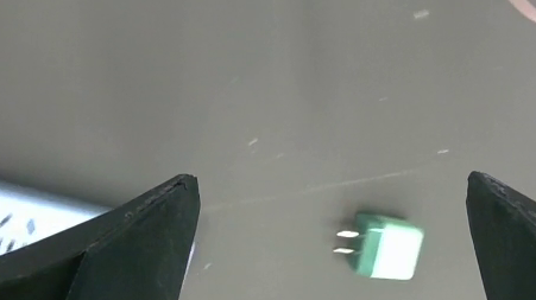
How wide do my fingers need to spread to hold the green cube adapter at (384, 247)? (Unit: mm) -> around 52 mm
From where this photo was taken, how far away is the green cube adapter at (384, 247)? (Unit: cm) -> around 33.1 cm
